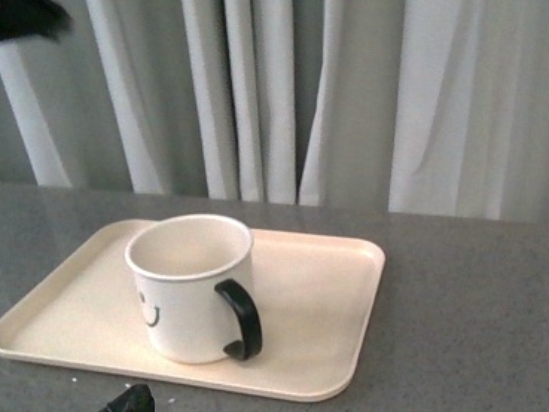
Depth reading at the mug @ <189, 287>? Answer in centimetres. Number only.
42.9
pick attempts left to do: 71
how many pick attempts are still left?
there are 71 pick attempts left.
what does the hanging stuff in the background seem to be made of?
some kind of fabric
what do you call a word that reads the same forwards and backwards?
a palindrome
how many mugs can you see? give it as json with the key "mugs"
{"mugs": 1}
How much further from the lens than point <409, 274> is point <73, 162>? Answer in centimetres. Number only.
23.9
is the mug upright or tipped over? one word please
upright
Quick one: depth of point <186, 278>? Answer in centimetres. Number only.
42.6
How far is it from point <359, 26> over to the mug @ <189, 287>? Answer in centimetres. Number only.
33.6
